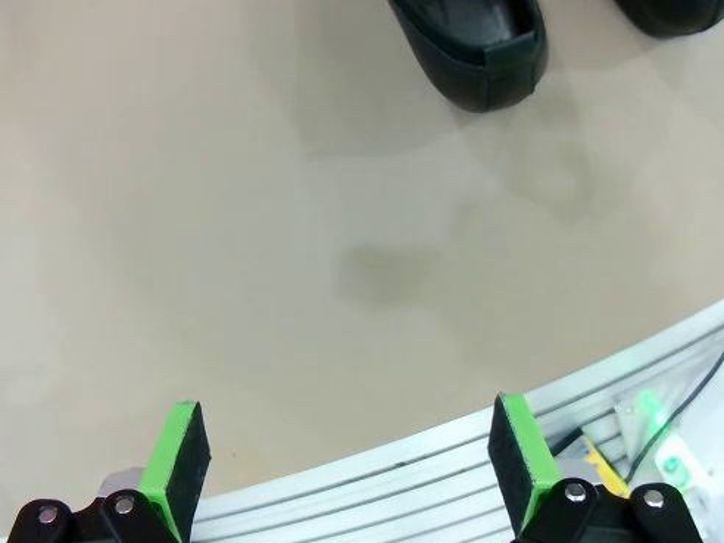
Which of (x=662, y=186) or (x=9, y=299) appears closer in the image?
(x=662, y=186)

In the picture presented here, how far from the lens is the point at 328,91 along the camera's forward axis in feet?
1.063

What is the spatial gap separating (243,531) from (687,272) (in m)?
0.528

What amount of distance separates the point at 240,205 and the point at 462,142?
0.149 meters

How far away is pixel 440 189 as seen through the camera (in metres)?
0.329

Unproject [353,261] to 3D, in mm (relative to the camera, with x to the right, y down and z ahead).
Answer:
(-5, -7, 343)

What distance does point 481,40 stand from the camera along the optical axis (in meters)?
0.277

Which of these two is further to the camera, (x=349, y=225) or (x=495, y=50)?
(x=349, y=225)

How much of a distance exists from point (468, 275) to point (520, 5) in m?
0.169

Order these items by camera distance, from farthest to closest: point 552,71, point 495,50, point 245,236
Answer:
point 245,236 → point 552,71 → point 495,50

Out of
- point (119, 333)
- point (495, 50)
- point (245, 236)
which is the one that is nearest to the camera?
point (495, 50)

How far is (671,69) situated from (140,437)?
476 millimetres

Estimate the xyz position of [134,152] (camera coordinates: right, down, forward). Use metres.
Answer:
(-0.159, -0.083, 0.345)

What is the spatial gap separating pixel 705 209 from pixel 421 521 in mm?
417

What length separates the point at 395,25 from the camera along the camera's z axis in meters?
0.311

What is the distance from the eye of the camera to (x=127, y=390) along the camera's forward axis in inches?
15.03

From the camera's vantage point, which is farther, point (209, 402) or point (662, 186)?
point (209, 402)

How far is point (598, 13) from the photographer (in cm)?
29.5

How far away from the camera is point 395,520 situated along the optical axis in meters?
0.535

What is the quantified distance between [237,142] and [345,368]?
0.168 m

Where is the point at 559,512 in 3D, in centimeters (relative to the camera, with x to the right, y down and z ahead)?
(3.7, 4.5, 8.9)

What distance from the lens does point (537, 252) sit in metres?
0.330

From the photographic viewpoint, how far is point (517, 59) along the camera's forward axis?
0.222 metres
